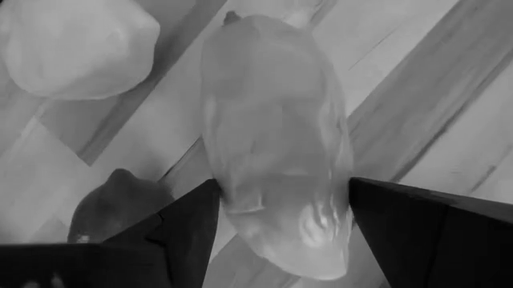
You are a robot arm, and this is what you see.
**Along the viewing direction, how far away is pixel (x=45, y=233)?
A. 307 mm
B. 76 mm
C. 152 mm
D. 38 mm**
C

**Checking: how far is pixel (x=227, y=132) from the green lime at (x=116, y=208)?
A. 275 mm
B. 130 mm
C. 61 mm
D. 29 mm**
C

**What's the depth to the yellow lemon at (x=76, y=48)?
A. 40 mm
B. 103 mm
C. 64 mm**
B

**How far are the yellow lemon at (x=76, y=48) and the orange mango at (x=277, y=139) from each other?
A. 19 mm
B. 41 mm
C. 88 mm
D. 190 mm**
C

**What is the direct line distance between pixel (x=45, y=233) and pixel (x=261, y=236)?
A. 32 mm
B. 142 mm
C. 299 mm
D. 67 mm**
B

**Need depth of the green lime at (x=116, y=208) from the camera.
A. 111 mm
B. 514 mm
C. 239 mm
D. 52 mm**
A

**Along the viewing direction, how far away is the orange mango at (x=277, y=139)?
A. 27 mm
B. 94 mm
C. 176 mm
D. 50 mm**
B

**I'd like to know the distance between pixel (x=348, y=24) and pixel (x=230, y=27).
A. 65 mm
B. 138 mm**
A

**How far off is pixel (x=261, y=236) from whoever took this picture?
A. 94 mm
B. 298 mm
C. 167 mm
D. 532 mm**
A

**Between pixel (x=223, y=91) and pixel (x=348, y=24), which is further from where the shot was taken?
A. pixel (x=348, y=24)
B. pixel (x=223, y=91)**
A

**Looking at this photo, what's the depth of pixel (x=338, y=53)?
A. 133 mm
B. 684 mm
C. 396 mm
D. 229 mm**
A

